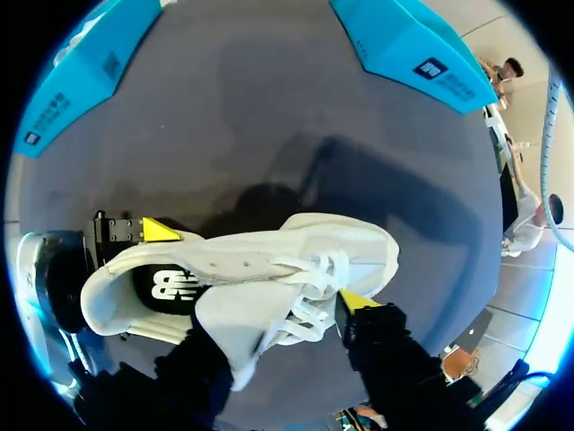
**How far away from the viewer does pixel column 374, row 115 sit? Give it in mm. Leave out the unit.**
228

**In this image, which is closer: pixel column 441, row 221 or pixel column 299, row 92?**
pixel column 299, row 92

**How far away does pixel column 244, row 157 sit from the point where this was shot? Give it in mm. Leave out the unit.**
188

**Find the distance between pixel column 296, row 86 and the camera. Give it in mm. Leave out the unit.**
199

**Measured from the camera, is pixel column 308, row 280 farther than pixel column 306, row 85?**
no

